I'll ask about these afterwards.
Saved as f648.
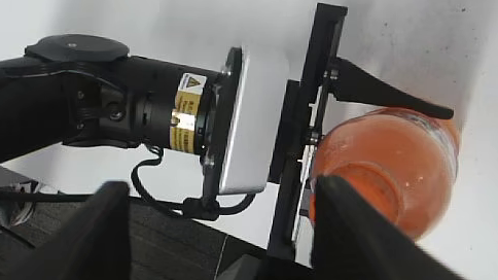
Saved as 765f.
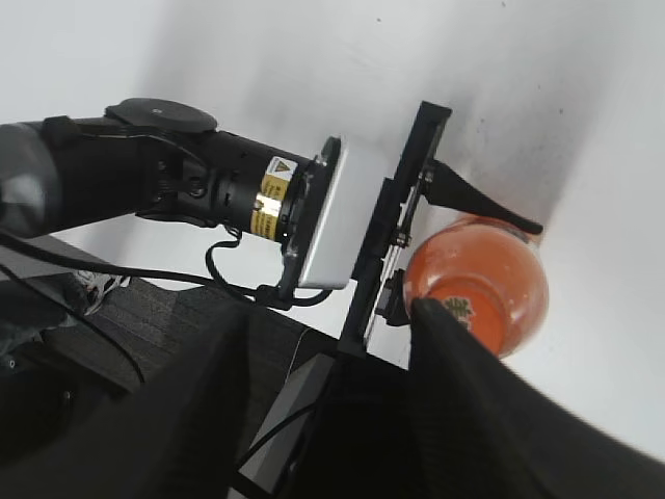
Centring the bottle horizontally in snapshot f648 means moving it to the left.
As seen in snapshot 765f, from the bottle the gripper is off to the left.
